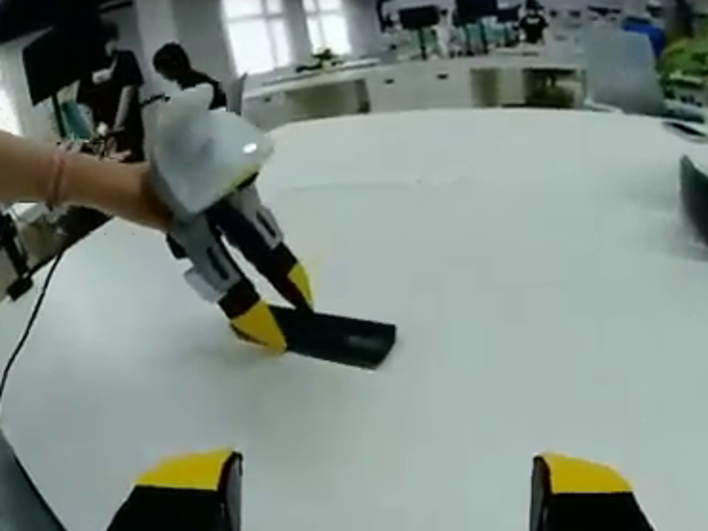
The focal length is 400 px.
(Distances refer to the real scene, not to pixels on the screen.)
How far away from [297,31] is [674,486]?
5214 mm

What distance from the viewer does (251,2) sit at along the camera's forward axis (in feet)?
12.238

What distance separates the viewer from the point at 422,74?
2334 millimetres

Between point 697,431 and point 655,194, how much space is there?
1.258 feet

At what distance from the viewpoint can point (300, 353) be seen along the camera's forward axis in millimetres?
319

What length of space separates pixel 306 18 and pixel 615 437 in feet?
17.236

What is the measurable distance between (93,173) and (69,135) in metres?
1.624

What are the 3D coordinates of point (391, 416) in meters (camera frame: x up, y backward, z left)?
(-0.099, -0.249, -0.024)

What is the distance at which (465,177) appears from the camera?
0.575 meters

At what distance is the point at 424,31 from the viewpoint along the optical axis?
13.417ft

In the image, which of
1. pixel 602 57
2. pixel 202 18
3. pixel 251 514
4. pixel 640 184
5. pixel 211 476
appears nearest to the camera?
pixel 211 476

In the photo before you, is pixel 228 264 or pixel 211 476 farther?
pixel 228 264

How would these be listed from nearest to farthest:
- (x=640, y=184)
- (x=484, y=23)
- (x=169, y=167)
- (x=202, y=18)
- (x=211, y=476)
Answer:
(x=211, y=476)
(x=169, y=167)
(x=640, y=184)
(x=202, y=18)
(x=484, y=23)

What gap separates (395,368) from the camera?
28.6cm

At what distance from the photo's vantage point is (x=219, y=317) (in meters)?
0.385

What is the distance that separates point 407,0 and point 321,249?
4.842 meters

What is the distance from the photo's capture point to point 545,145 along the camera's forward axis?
654 mm

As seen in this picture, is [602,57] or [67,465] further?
[602,57]

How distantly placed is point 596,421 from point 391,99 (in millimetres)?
2603

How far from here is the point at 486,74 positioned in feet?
8.182

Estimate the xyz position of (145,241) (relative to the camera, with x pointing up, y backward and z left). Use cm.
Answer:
(3.9, -61.6, 35.6)

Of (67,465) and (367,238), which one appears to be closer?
(67,465)

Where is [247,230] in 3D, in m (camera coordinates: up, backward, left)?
(0.028, -0.315, 0.086)
